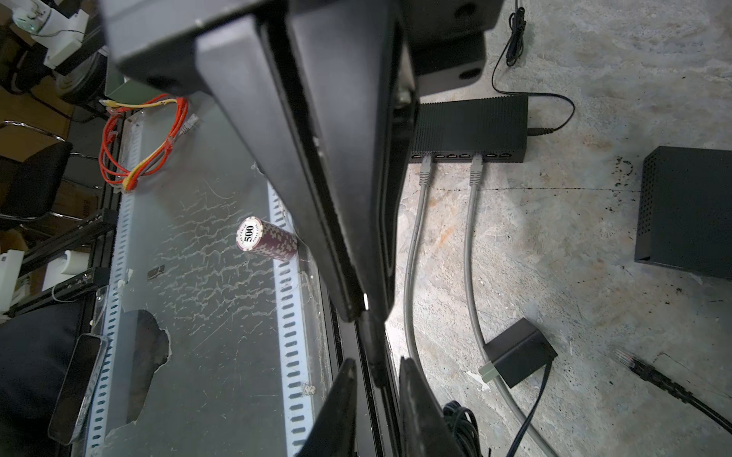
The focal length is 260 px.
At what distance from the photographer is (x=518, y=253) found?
0.27 metres

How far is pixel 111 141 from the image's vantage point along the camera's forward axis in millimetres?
601

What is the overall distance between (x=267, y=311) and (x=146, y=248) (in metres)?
0.31

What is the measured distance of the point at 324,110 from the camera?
56 millimetres

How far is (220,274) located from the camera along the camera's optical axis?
1.308 feet

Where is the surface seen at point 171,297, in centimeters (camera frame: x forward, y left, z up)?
(42.4, 34.0, -11.3)

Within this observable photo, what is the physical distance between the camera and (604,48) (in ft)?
0.98

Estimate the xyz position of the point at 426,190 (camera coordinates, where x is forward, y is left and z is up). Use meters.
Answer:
(0.317, -0.060, 0.039)

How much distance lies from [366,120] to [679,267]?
0.30 m

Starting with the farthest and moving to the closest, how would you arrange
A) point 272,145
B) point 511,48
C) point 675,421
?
point 511,48 → point 675,421 → point 272,145

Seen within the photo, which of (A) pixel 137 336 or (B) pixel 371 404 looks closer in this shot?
(B) pixel 371 404

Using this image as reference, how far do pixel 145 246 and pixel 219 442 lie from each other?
1.170 feet

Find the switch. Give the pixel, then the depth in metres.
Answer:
(471, 127), 0.298 metres

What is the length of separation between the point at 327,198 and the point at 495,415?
27.6cm

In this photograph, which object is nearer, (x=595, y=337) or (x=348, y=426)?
(x=348, y=426)

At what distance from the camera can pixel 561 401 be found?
0.755 feet

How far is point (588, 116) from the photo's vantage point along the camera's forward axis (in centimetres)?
28.5

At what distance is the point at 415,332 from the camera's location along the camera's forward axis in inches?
11.24
